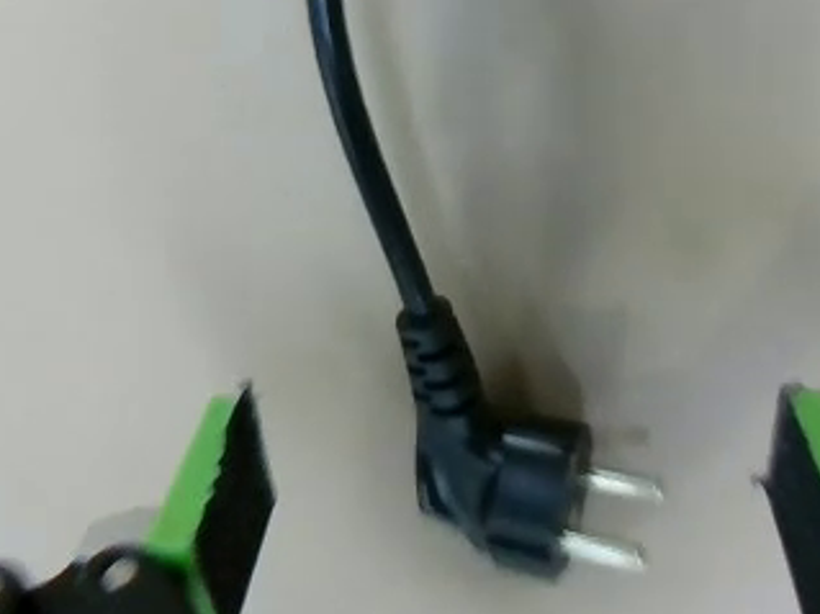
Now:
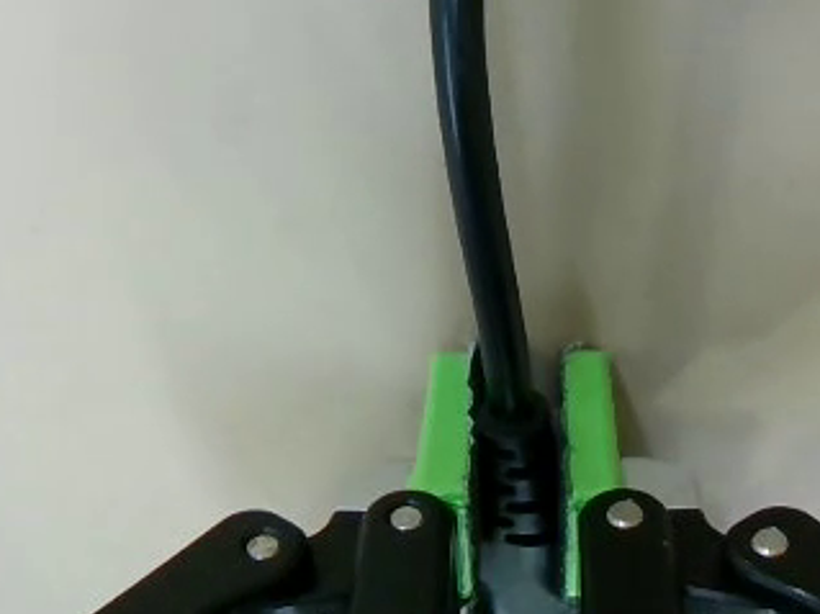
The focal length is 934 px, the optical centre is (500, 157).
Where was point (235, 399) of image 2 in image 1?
[252, 331]
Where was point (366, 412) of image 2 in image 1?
[355, 328]
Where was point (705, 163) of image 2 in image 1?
[590, 98]
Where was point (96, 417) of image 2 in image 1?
[143, 363]
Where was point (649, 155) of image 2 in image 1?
[546, 97]
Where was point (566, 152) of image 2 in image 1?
[484, 102]
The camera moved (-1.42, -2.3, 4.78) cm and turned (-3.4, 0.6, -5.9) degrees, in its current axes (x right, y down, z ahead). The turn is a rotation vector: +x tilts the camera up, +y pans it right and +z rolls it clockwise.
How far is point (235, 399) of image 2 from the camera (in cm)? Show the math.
Match in image 1: (252, 331)
Lens distortion: too large to triangulate
Depth ~ 16.5 cm
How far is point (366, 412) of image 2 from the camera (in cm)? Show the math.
Match in image 1: (355, 328)
Lens distortion: too large to triangulate
Depth ~ 16.3 cm
